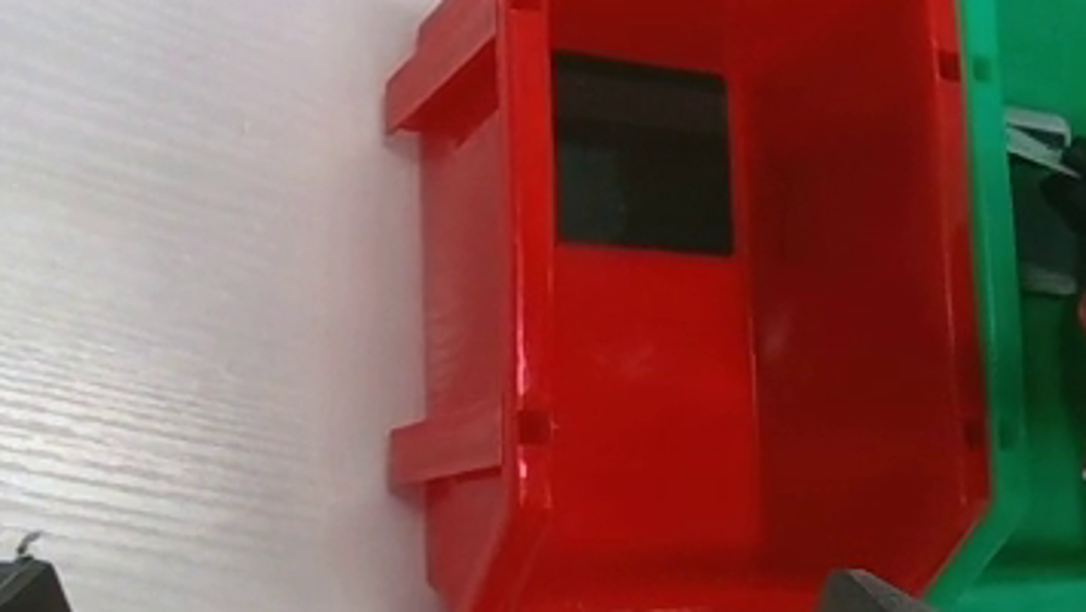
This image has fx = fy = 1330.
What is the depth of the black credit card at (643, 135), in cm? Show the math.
Real size ≈ 5.3 cm
Endpoints: (643, 65), (643, 249)
Size in pixels = 249 - 65 = 184 px
Distance from the camera = focal length * real size / size in pixels = 1330 * 5.3 / 184 = 38.3 cm
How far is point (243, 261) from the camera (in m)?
0.321
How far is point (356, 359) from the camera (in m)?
0.330
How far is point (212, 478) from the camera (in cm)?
31.2
